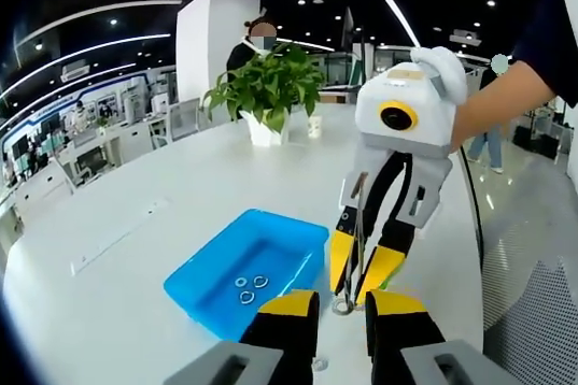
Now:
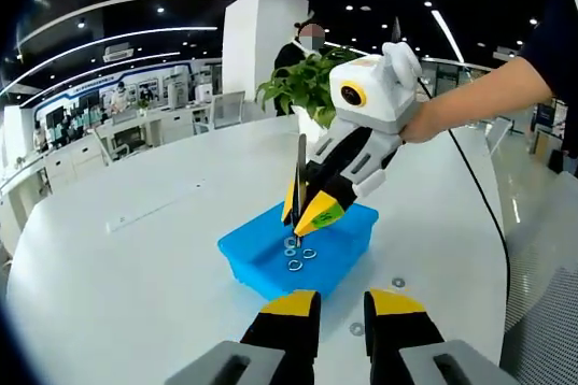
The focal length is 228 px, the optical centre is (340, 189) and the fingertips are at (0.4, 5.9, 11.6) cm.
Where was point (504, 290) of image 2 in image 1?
[479, 291]
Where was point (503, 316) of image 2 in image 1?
[481, 317]
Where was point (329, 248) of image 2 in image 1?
[281, 273]
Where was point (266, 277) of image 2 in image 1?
[218, 314]
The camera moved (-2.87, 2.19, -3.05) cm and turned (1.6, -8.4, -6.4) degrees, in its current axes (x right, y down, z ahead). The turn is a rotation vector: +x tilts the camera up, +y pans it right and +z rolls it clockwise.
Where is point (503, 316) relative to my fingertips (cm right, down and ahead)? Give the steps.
In image 1: (481, 317)
Lens distortion: too large to triangulate
Depth ~ 18.1 cm
Right of the camera ~ 18.8 cm
Down from the camera ~ 14.7 cm
Offset = (right, down, depth) - fingertips = (18.8, 14.7, 18.1) - (0.4, 5.9, 11.6) = (18.4, 8.8, 6.5) cm
Between the fingers? no
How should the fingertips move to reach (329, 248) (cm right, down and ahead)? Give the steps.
In image 1: (281, 273)
Lens distortion: too large to triangulate
Depth ~ 29.5 cm
Right of the camera ~ -1.4 cm
Down from the camera ~ 7.9 cm
Offset = (right, down, depth) - fingertips = (-1.4, 7.9, 29.5) - (0.4, 5.9, 11.6) = (-1.8, 2.0, 17.9) cm
Between the fingers? no
